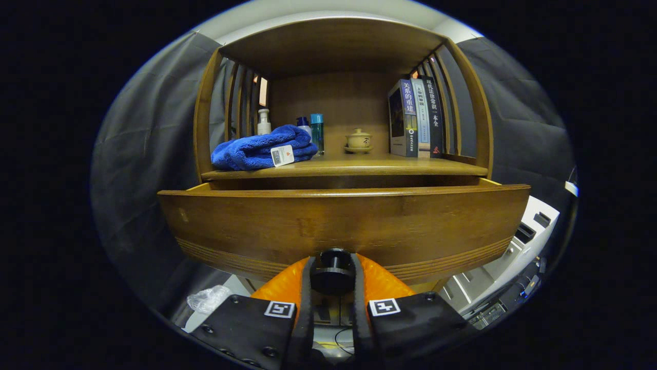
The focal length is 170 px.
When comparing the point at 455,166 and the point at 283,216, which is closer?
the point at 283,216

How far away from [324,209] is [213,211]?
0.123 meters

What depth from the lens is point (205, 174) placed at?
10.33 inches

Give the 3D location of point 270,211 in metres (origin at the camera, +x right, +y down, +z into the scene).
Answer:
(-0.056, 0.021, 0.141)

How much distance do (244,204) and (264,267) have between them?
8.9 cm

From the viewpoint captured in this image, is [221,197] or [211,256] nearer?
[221,197]

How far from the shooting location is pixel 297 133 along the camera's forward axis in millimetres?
308

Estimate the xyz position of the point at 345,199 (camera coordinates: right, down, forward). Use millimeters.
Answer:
(10, 7, 133)

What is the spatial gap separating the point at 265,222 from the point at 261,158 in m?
0.149

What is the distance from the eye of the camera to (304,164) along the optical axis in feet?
0.919

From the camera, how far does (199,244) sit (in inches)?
6.67

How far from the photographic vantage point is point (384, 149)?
55.8 centimetres

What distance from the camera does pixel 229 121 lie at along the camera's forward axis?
0.331m

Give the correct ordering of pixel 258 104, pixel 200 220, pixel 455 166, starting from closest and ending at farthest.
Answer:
pixel 200 220, pixel 455 166, pixel 258 104

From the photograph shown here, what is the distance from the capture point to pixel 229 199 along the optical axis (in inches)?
5.61

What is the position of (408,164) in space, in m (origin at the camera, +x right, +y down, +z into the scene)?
(0.125, -0.053, 0.257)

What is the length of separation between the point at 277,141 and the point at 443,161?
0.338 metres

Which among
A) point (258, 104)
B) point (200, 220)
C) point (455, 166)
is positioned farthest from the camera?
point (258, 104)

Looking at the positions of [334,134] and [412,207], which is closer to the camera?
[412,207]

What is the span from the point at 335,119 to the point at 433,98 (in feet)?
1.103

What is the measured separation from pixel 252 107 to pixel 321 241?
1.663 feet

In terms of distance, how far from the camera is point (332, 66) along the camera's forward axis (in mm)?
427

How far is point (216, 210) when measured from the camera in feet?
0.484
